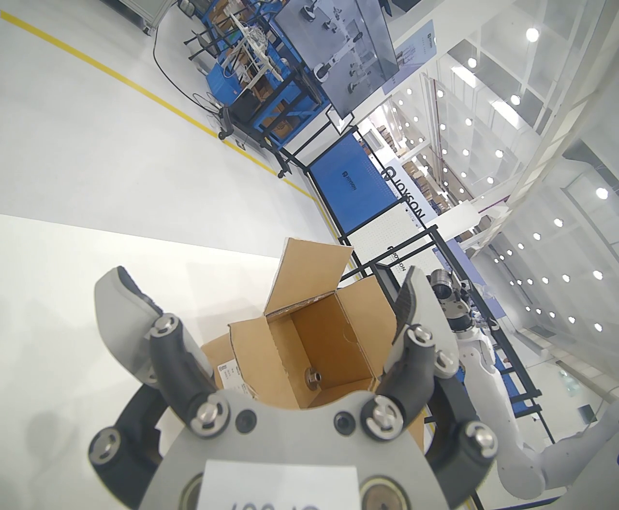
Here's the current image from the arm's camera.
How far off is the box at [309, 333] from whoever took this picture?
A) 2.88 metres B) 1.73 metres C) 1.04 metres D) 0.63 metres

D

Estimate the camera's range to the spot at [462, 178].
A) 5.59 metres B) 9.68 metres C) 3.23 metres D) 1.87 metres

A

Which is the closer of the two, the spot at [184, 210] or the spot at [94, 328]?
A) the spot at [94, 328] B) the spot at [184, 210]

A

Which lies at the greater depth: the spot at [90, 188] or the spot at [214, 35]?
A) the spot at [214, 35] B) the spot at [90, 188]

A

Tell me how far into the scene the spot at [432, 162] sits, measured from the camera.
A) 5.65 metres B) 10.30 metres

A

